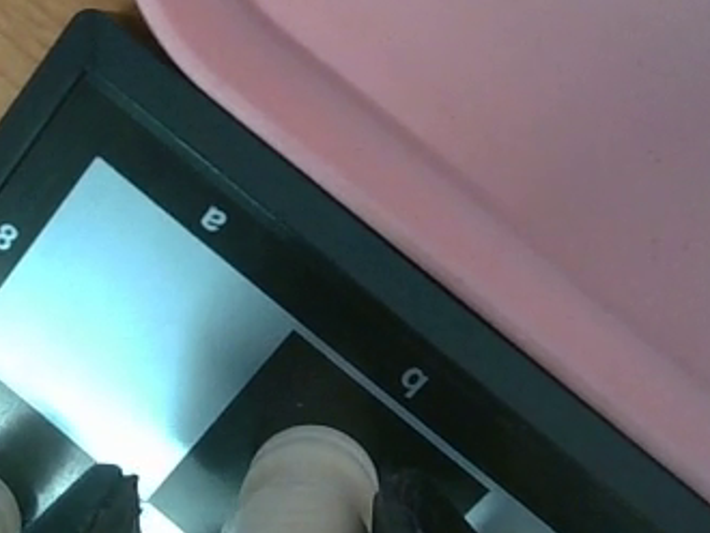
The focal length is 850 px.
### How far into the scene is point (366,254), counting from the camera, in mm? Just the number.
105

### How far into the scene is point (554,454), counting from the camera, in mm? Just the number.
107

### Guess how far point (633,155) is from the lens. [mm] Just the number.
113

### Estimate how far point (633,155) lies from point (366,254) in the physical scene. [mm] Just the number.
38

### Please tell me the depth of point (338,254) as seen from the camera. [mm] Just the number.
104

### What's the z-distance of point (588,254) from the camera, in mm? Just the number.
116

